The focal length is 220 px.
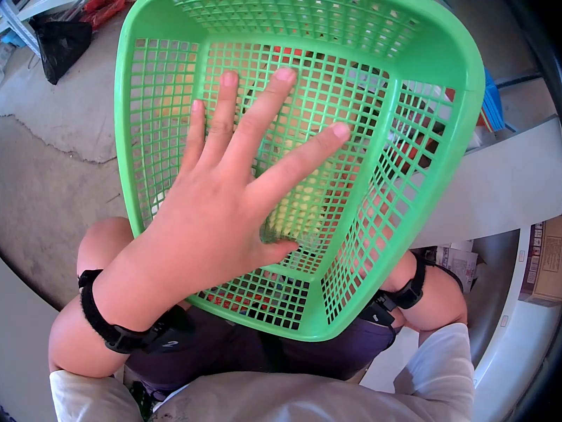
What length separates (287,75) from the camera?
0.422 ft

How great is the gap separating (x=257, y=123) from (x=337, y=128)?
0.175 ft

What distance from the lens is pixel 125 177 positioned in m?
0.139

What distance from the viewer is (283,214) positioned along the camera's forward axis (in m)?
0.183

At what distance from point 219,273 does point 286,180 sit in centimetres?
7.8

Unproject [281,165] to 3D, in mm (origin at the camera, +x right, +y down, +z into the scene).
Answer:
(1, -28, 128)

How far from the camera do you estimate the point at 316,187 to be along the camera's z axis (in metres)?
0.164

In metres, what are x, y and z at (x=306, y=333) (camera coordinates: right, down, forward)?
(0.029, 0.124, 0.193)

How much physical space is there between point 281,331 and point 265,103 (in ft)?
0.689

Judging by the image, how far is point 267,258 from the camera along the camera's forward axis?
0.590 ft

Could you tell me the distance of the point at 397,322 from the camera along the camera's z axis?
0.960ft

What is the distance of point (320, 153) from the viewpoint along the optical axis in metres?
0.131

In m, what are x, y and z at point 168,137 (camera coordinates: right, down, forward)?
(-0.096, -0.064, 0.161)

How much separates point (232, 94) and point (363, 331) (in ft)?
1.197

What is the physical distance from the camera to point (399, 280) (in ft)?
0.689

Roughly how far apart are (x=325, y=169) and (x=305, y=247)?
0.086 meters

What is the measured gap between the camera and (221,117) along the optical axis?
0.485 ft

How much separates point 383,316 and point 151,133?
33.2 cm
